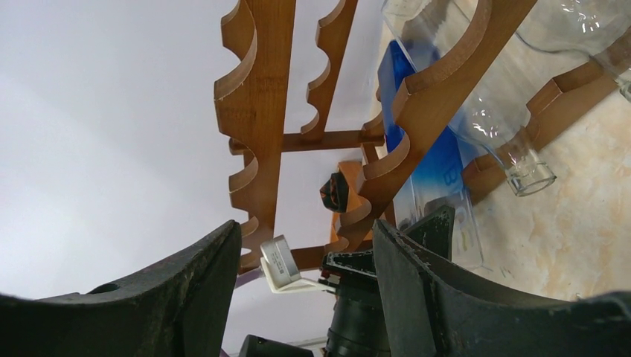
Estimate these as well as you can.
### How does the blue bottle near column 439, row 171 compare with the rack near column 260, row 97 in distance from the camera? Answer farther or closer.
Farther.

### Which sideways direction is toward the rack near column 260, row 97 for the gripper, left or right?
Left.

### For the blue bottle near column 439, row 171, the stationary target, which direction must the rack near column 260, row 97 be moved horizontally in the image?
Right.

